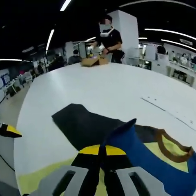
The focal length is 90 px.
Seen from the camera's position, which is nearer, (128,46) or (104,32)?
(104,32)

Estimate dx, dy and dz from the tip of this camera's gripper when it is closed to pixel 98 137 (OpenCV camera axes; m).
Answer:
(-0.014, 0.036, 0.082)

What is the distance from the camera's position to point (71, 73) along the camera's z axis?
0.877 metres

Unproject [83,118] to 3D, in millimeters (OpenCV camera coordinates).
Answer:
(-45, 66, 265)

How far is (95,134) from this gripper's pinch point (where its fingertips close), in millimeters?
99

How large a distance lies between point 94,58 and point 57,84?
65.8cm

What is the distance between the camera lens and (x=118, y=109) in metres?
0.301

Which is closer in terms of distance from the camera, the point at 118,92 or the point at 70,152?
the point at 70,152

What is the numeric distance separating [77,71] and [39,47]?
5.200 metres

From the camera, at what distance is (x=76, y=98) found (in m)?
0.399

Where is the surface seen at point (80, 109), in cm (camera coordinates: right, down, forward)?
(-6.2, 4.0, 30.5)

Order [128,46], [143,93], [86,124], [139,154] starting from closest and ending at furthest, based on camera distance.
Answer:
[139,154] → [86,124] → [143,93] → [128,46]

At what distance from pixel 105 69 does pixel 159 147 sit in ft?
2.743

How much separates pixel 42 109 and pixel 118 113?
1.104 ft

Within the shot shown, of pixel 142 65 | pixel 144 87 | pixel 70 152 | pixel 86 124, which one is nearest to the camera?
pixel 70 152

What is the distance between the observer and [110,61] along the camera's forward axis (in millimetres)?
1300

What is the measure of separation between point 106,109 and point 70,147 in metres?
0.178

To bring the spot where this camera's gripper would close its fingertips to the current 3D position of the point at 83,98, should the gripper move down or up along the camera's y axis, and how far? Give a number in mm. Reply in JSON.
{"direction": "up", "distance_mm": 63}

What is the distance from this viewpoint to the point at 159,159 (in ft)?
0.386

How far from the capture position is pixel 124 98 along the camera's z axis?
361 millimetres

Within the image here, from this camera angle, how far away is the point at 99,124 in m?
0.248

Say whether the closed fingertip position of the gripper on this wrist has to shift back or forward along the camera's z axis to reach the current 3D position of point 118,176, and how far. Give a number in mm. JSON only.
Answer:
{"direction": "back", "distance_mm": 80}

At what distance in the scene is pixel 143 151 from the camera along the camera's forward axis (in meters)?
0.141

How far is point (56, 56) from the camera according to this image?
4.374m

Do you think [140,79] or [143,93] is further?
[140,79]

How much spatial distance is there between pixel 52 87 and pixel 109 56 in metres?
1.035

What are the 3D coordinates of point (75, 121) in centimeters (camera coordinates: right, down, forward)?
(-6.9, 7.2, 25.5)
